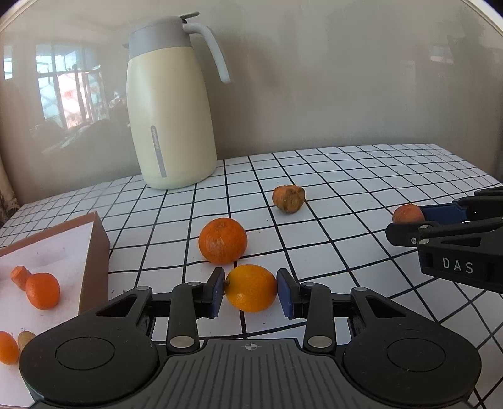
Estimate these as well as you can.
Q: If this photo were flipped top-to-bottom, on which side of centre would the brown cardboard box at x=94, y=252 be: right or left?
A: left
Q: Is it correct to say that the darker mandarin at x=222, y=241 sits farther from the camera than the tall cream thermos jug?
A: no
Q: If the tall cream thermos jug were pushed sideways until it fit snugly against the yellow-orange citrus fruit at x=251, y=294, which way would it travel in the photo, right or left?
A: right
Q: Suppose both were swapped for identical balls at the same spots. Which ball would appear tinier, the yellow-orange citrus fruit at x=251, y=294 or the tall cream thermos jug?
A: the tall cream thermos jug
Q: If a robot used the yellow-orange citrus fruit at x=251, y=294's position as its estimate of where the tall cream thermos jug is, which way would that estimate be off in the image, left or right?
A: right
